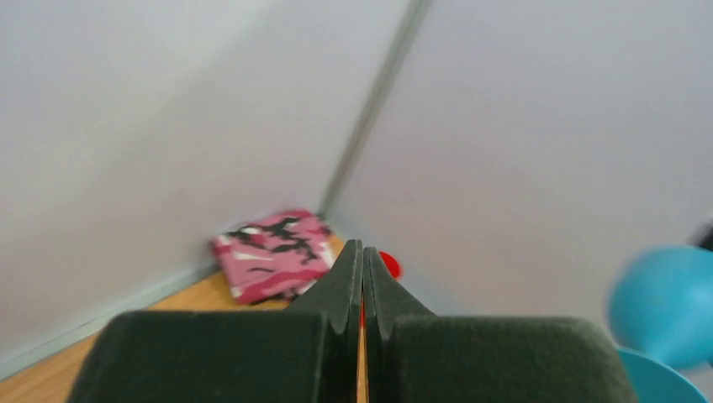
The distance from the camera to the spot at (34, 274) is 47 cm.
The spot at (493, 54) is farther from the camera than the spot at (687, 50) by 15 cm.
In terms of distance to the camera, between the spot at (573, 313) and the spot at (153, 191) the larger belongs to the spot at (573, 313).
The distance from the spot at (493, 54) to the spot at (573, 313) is 59 cm.
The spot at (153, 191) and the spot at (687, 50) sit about 87 cm from each other.
